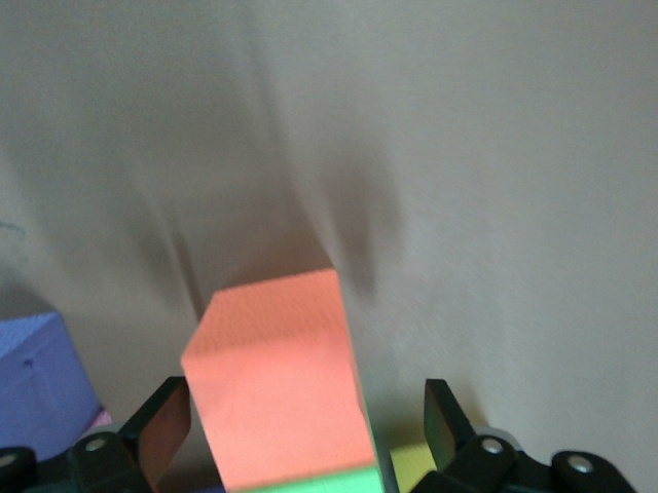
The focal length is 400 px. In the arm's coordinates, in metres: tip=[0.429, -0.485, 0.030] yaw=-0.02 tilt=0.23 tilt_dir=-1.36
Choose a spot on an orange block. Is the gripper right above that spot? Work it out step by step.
Orange block: pixel (278, 385)
Where the gripper would land: (307, 401)
Gap right in the picture ~ -0.008 m
Gap up in the picture ~ 0.025 m
Picture right, in the arm's axes = (cos(yaw), sin(yaw)) = (cos(-0.02), sin(-0.02)) = (1.000, -0.020)
Picture up, in the arm's axes = (-sin(yaw), cos(yaw)) = (0.020, 1.000)
Move = gap right * picture right + gap up * picture up = -0.008 * (1.000, -0.020) + 0.025 * (0.020, 1.000) = (-0.007, 0.025) m
Target = tip + move = (0.429, -0.485) + (-0.007, 0.025) = (0.422, -0.460) m
Length of the move = sqrt((-0.007)**2 + 0.025**2) = 0.026 m
Lined up (within 0.02 m)? 0.026 >= 0.02, so no
